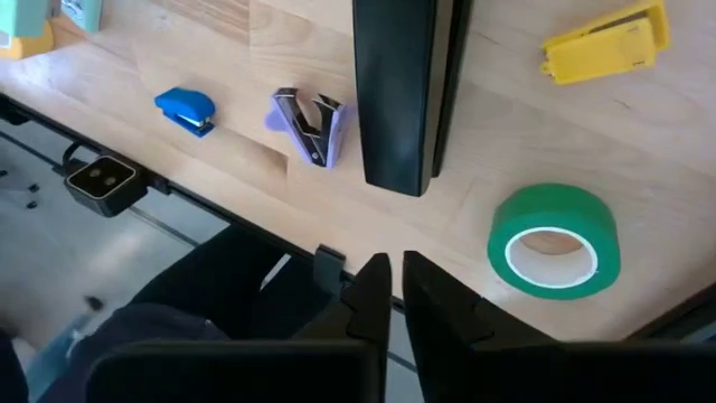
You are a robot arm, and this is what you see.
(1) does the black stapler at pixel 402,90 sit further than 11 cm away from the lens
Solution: Yes
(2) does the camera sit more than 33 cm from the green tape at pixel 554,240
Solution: No
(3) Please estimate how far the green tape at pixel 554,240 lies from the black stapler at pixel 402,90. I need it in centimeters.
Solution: 13.1 cm
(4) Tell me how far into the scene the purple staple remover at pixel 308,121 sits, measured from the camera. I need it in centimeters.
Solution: 23.0 cm
